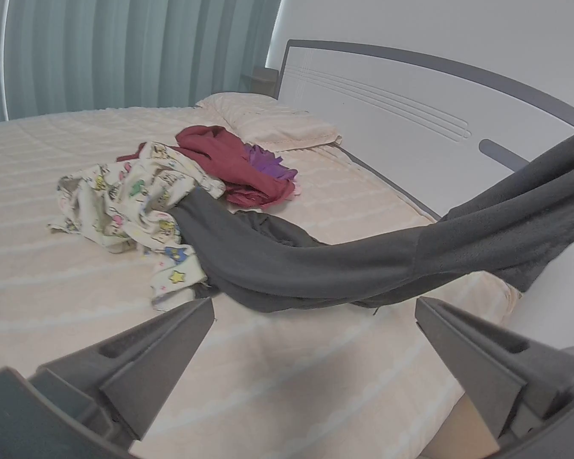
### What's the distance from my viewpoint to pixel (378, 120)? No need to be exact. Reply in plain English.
Pixel (378, 120) sits about 26 in away.

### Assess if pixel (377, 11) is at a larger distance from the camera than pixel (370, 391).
yes

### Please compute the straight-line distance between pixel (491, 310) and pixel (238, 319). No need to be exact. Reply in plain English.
Estimated: 20 in.

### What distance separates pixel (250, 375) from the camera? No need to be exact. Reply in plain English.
Maybe 10 in.

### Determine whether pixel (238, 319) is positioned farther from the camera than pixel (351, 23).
no

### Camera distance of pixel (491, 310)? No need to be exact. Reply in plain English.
It's 14 in away.

